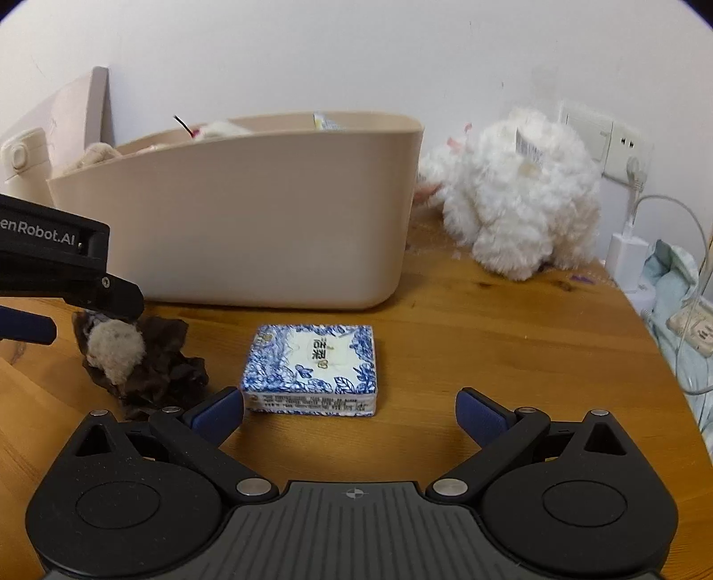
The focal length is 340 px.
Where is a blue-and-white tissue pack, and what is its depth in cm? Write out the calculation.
Location: (313, 368)
Endpoints: (244, 368), (376, 371)
Apparent span = sqrt((376 - 244)**2 + (371 - 368)**2) = 132 px
Real span ~ 6.2 cm
Depth = focal length * real span / apparent span = 340 * 6.2 / 132 = 16.0 cm
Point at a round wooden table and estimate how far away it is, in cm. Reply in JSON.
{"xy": [468, 321], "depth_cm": 21.8}
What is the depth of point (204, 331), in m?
0.20
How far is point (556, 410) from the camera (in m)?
0.15
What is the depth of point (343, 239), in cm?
17.7
